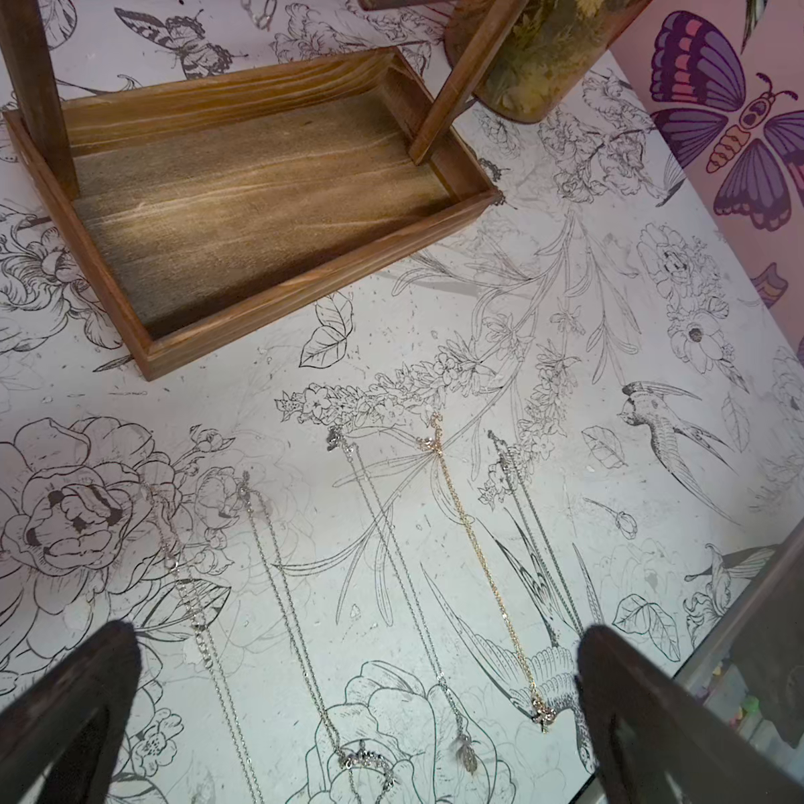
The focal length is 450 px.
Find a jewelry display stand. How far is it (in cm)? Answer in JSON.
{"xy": [230, 193], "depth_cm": 31.7}
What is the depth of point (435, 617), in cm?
28.0
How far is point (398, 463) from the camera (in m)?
0.303
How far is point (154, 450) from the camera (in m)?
0.250
